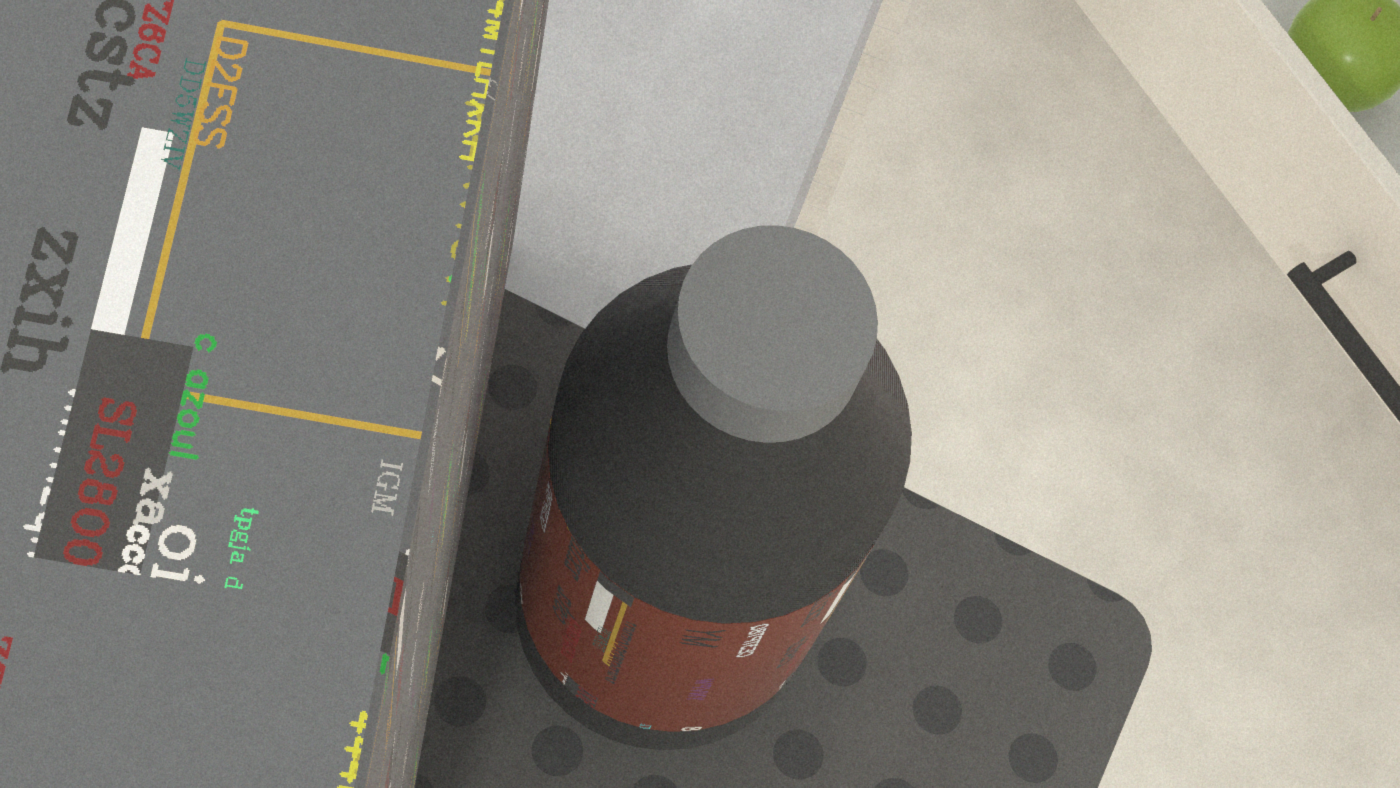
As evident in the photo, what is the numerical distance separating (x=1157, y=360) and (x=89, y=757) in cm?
132.3

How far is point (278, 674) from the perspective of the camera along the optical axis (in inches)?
7.87

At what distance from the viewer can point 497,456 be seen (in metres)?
0.505

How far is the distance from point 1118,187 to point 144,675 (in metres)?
1.363

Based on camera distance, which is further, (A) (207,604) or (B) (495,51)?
(B) (495,51)

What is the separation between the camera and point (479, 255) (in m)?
0.265

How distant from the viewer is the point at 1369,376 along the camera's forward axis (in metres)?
1.247

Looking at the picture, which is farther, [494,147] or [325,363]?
[494,147]

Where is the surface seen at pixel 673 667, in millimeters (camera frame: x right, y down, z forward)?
(-5, 48, 433)

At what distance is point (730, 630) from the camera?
1.351ft

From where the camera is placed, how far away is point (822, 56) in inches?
21.73

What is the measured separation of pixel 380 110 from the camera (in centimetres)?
22.0

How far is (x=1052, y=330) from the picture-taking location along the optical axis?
58.09 inches

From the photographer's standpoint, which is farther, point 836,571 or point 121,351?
point 836,571

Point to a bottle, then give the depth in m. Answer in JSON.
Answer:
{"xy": [709, 488], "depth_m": 0.382}

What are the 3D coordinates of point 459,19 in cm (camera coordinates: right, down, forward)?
(-2.2, -3.4, 22.5)

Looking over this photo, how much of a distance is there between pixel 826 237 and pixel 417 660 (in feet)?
3.877
